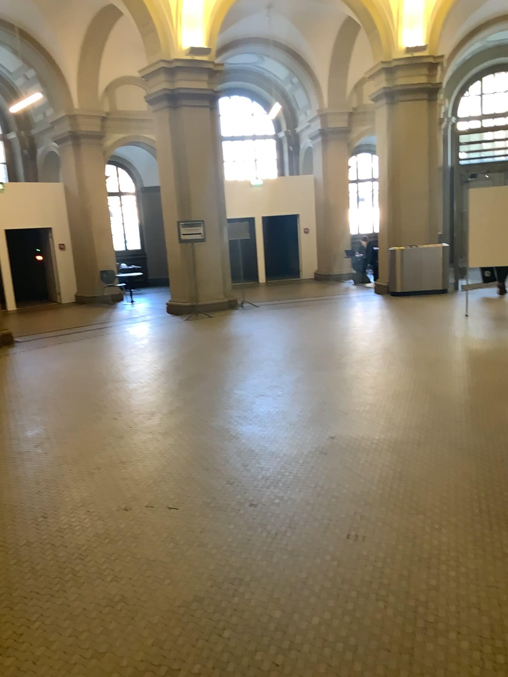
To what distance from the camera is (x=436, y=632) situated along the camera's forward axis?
2109mm

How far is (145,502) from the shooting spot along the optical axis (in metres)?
3.26

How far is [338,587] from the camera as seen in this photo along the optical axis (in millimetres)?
2406

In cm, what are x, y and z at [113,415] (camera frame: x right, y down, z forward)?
(-121, 73, 488)

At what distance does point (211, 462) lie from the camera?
3.79 metres

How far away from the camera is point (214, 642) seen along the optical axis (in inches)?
84.1

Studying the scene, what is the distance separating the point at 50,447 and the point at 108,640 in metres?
2.29

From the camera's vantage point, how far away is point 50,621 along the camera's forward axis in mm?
2299

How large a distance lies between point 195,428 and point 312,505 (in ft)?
5.13

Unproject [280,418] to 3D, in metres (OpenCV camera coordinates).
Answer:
(0.23, 0.71, 4.59)

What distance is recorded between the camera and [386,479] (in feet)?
11.1

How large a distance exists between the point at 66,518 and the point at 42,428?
1663 millimetres

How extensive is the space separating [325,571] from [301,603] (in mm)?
237

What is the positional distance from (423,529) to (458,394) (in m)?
2.23

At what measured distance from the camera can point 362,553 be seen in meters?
2.64

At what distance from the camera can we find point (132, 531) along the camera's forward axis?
116 inches

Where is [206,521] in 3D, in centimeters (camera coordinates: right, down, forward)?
(-25, 102, 302)
